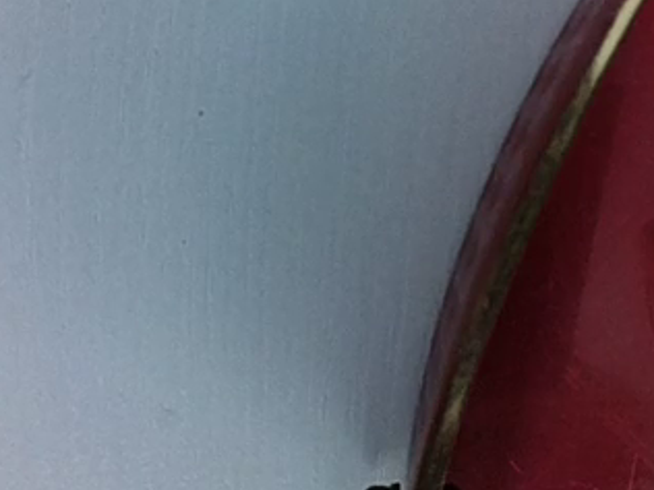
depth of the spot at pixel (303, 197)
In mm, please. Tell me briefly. 90mm.
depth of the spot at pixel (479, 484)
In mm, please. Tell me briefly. 103mm.
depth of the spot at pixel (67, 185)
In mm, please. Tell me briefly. 85mm.
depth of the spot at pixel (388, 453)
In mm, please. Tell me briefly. 106mm.
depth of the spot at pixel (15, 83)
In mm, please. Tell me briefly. 79mm.
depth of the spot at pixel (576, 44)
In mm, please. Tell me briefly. 83mm.
